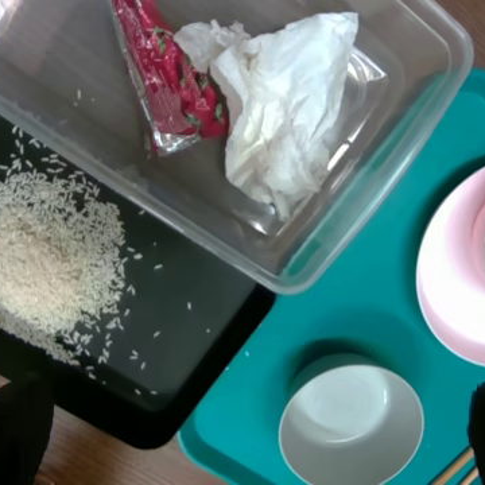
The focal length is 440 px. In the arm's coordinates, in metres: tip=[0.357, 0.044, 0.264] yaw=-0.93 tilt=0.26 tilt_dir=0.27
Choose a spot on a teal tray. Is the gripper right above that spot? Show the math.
Teal tray: at (356, 310)
Going straight down, the gripper lands at: (229, 215)
Offset right in the picture ≈ 0.111 m
Offset up in the picture ≈ -0.084 m
Picture right, in the arm's axes = (cos(yaw), sin(yaw)) = (cos(-0.93), sin(-0.93)) = (0.598, -0.802)
Picture up, in the arm's axes = (-sin(yaw), cos(yaw)) = (0.802, 0.598)
Move = offset right * picture right + offset up * picture up = 0.111 * (0.598, -0.802) + (-0.084) * (0.802, 0.598) = (-0.001, -0.139) m
Goal = tip + move = (0.357, 0.044) + (-0.001, -0.139) = (0.356, -0.095) m
Distance to move = sqrt((-0.001)^2 + (-0.139)^2) = 0.139 m
Lined up (within 0.02 m)? 0.139 >= 0.02, so no
